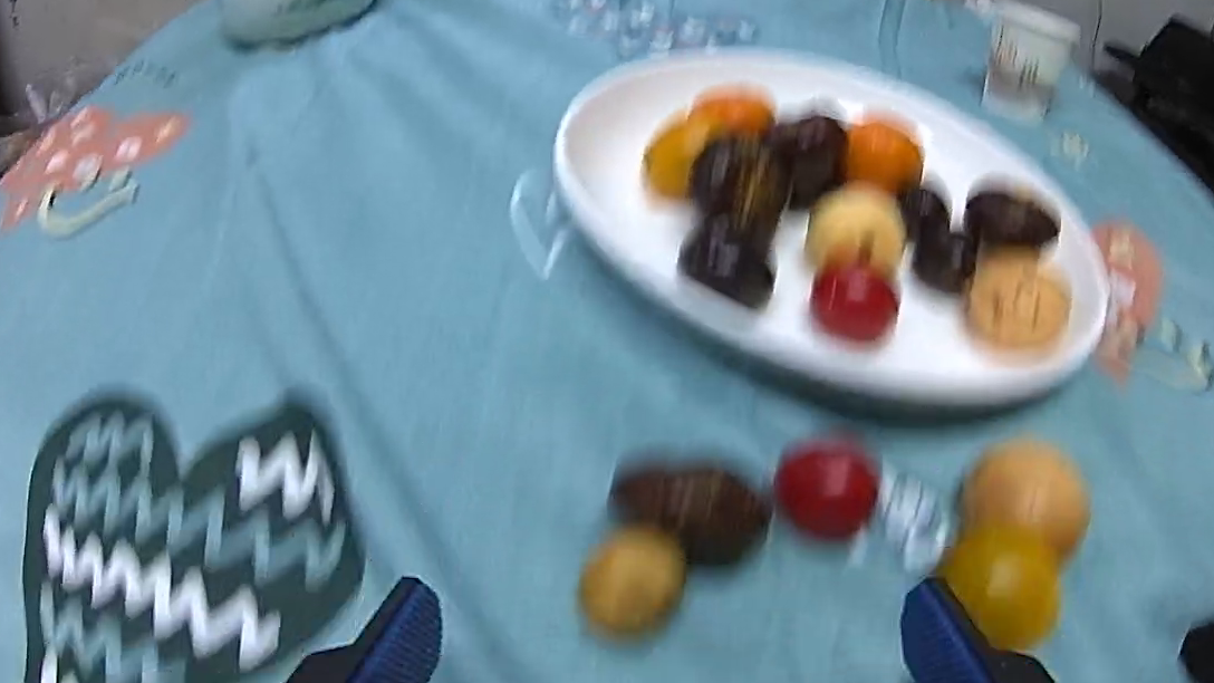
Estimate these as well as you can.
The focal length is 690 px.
<question>How long would the large dark brown mottled fruit near (709, 509) be if I held it up to a ruler? Report lengths in centimetres.</question>
<answer>3.9 cm</answer>
<question>Not the length, the width: how wide is the large dark brown mottled fruit near (709, 509)? Report lengths in centimetres.</question>
<answer>2.1 cm</answer>
<question>Give me the range from the camera to the white plate. Report lengths in centimetres.</question>
<answer>32.9 cm</answer>
